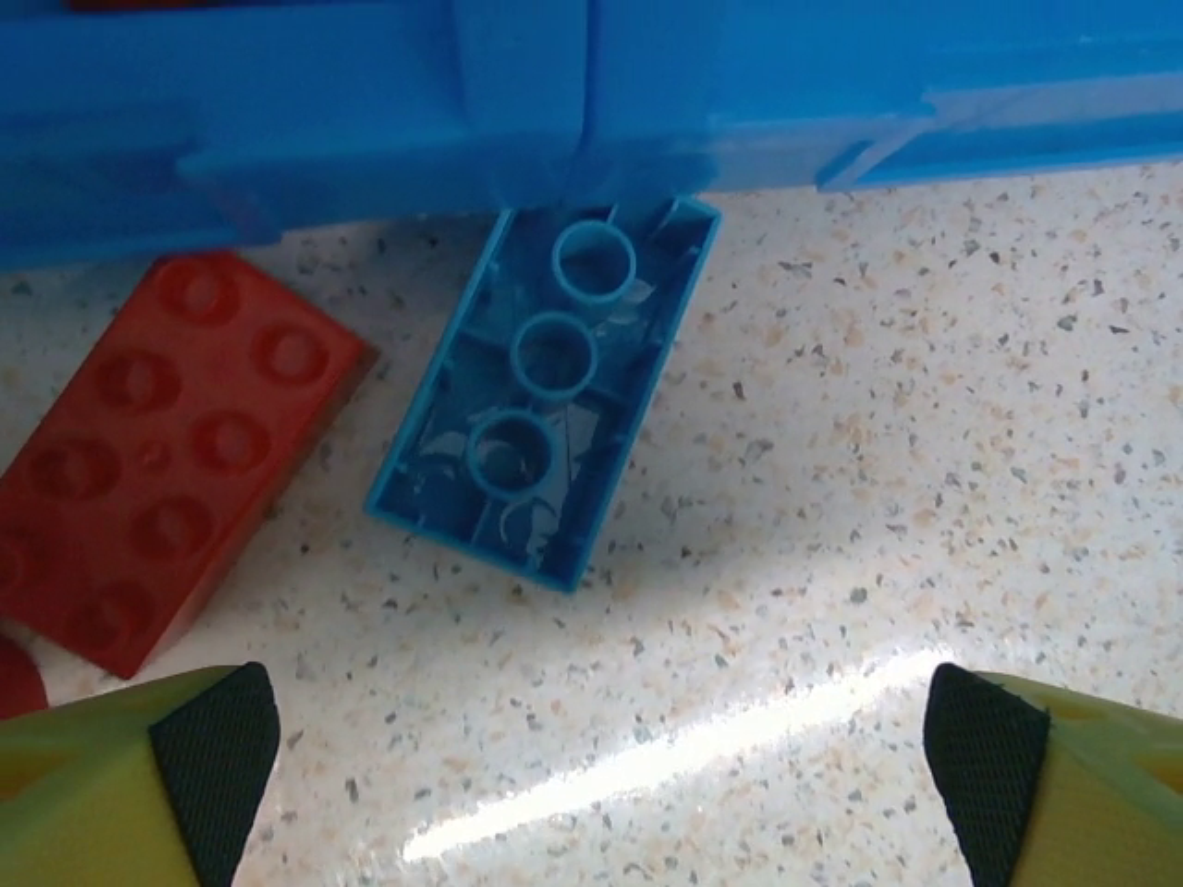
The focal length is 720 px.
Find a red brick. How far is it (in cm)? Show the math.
Position in the image: (158, 453)
Edges: (37, 635), (282, 283)
Apparent size = sqrt((282 - 37)**2 + (635 - 283)**2) = 429 px
Physical size ~ 6.4 cm
Depth = focal length * physical size / apparent size = 720 * 6.4 / 429 = 10.7 cm
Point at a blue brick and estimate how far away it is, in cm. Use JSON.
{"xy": [546, 398], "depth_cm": 10.5}
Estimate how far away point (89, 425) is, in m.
0.106
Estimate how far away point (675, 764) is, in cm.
14.1
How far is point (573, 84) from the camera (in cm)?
7.2
